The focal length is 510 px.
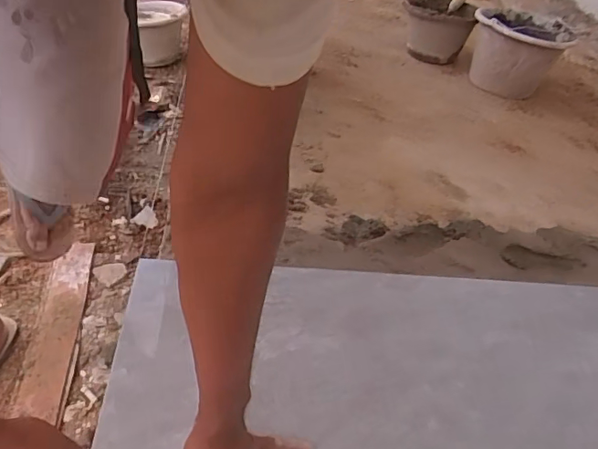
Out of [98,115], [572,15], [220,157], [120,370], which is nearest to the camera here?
[220,157]

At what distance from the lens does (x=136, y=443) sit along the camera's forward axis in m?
0.554

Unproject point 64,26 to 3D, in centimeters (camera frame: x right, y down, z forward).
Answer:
(-20.0, -16.9, 42.4)

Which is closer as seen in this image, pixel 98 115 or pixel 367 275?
pixel 98 115

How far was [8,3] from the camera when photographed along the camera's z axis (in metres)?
0.415

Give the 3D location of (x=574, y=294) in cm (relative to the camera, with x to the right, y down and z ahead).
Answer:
(42.8, 10.8, 81.4)

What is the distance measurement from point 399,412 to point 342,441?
0.266 ft

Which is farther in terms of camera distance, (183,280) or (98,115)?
(98,115)

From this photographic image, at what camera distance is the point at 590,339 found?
77.3 centimetres

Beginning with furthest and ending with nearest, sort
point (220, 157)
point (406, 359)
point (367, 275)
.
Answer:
point (367, 275) > point (406, 359) > point (220, 157)

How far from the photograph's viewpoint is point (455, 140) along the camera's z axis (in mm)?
1356

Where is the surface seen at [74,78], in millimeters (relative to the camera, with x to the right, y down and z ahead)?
(-194, -126, 432)

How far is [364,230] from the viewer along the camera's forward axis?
0.927 m

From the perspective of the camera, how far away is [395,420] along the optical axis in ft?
1.999

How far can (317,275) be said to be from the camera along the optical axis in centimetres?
77.6

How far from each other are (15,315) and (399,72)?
1.274 m

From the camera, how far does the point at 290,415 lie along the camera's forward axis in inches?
23.53

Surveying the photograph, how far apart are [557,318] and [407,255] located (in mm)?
238

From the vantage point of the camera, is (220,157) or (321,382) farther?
(321,382)

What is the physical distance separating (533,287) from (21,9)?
768 mm

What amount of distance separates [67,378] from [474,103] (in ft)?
4.150

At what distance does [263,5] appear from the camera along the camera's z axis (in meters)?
0.241

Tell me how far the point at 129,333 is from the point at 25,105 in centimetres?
31.7
